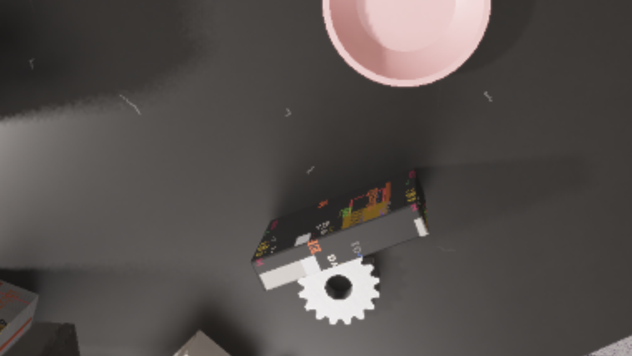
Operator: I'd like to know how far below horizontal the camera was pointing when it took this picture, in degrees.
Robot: About 73 degrees.
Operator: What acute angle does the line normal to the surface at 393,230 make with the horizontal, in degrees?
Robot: About 90 degrees.
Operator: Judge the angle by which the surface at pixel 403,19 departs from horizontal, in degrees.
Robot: About 0 degrees.
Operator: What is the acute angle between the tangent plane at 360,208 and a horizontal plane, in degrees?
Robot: About 90 degrees.
